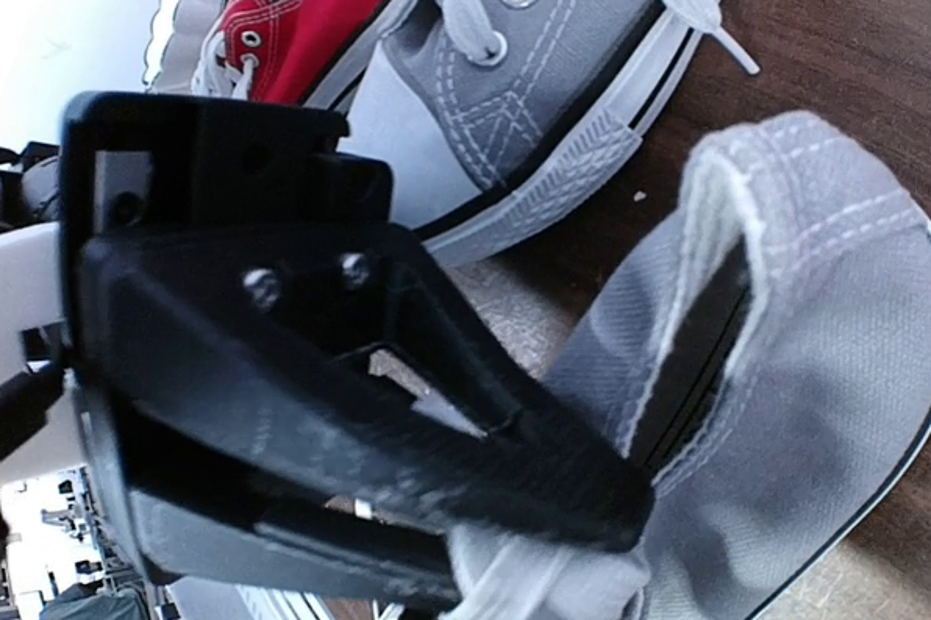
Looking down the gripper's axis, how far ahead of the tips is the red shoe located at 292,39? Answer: 15.7 centimetres forward.
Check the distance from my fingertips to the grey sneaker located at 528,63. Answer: Around 10.6 centimetres, I'd say.
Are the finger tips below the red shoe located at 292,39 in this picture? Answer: Yes.
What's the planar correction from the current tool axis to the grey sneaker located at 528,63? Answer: Go 0.5 centimetres right and 9.0 centimetres up.
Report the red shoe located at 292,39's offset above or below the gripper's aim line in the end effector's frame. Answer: About 10.9 centimetres up.
